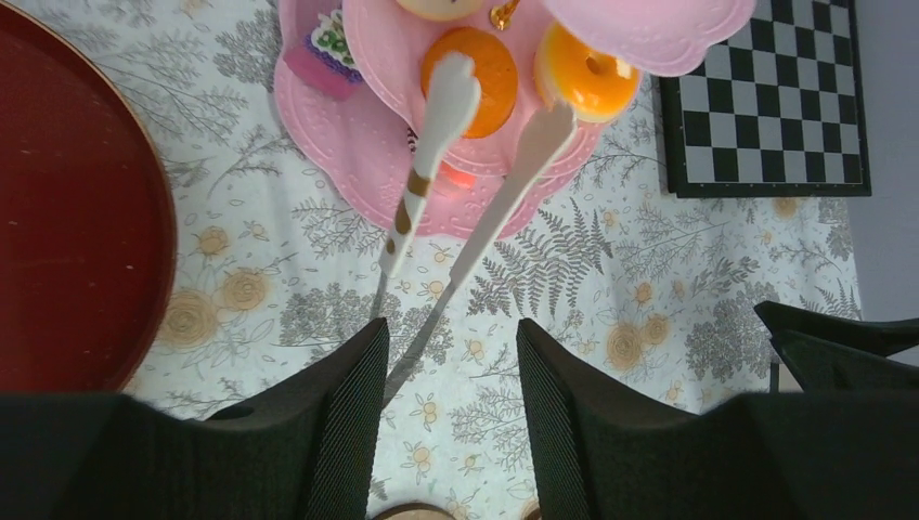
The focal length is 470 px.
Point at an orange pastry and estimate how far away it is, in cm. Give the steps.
Pixel: (589, 78)
Edge pixels: (536, 54), (626, 107)
Size in pixels = √((626 - 536)² + (107 - 54)²) = 104 px
Real size ≈ 6.6 cm
Distance = focal length · real size / size in pixels = 470 · 6.6 / 104 = 29.8 cm
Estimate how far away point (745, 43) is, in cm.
48.9
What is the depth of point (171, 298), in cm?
30.8
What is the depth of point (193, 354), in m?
0.31
